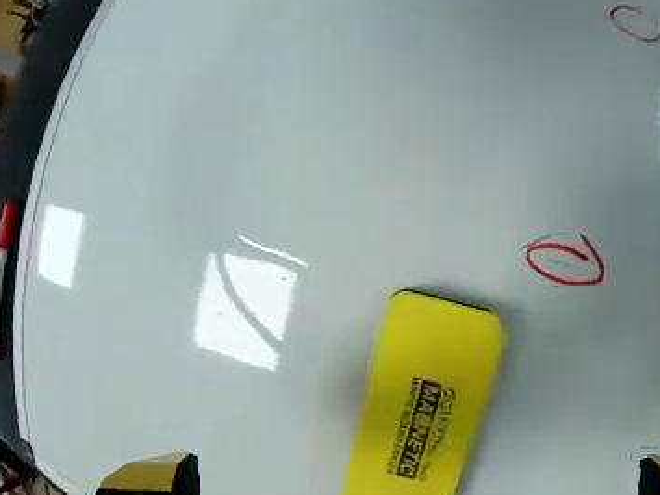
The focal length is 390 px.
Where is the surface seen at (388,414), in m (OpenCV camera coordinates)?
(0.022, 0.067, 0.145)

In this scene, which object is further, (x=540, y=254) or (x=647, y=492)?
(x=540, y=254)

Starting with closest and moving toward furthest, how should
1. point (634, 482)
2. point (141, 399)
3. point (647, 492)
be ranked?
point (647, 492) < point (634, 482) < point (141, 399)

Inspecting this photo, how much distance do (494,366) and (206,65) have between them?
21.9 cm

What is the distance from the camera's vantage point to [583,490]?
0.143 meters

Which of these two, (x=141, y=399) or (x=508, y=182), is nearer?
(x=508, y=182)

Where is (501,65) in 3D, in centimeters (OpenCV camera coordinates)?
(8.0, -9.5, 16.9)

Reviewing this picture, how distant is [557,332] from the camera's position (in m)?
0.155

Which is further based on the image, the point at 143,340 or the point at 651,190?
the point at 143,340

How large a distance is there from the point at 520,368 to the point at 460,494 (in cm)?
7.3

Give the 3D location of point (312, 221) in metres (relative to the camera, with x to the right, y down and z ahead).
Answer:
(-0.009, -0.012, 0.185)

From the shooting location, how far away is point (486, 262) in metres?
0.166

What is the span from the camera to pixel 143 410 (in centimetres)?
20.5

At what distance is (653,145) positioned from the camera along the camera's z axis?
148mm

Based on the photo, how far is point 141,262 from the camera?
0.208 meters

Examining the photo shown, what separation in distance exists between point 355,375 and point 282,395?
0.128 feet

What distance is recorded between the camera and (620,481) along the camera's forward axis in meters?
0.138

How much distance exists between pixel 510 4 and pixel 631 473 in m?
0.271

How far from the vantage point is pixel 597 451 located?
0.472 ft

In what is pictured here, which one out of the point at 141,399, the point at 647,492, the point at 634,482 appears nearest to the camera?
the point at 647,492

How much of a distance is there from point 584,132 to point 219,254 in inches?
7.60

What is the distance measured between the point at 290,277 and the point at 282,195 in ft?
0.129

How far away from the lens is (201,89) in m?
0.206
